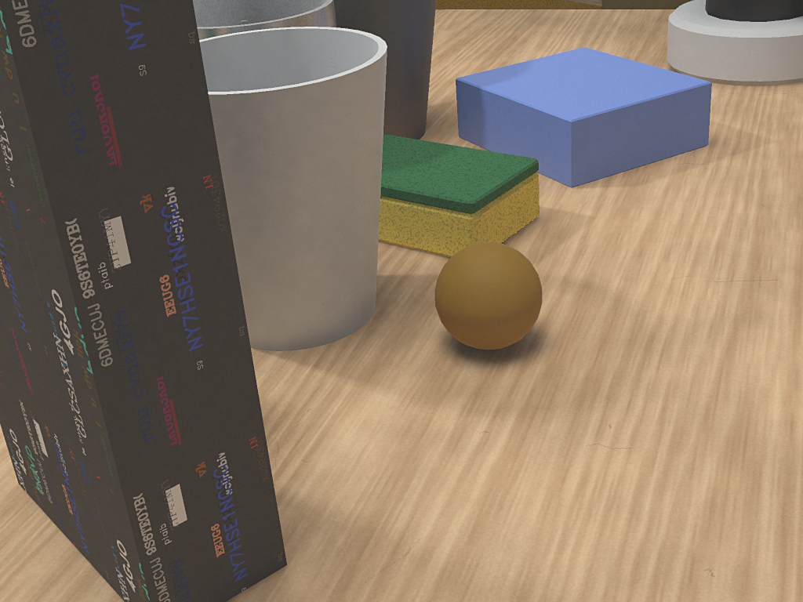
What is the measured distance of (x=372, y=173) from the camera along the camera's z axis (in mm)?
387

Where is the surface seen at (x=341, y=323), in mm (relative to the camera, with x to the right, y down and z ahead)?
(-23, 9, 405)

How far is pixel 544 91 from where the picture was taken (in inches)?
21.92

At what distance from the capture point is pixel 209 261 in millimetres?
246

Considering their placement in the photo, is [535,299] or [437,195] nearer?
[535,299]

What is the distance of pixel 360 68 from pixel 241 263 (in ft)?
0.273

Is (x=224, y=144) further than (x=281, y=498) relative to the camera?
Yes

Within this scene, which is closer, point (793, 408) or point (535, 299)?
point (793, 408)

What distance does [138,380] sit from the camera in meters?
0.243

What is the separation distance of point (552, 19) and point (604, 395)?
21.97 inches

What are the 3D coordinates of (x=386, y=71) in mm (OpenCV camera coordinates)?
(-8, -126, 573)

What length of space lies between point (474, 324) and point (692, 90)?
0.243 meters

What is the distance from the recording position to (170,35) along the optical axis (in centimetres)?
22.2

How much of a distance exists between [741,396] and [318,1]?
11.50 inches

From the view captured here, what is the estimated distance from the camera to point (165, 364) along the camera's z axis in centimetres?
24.7

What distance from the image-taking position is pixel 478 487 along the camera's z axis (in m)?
0.320

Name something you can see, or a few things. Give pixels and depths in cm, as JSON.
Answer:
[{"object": "sponge", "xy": [453, 195], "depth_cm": 45.2}, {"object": "ball", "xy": [488, 295], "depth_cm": 36.8}]

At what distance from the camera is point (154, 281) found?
9.36 inches
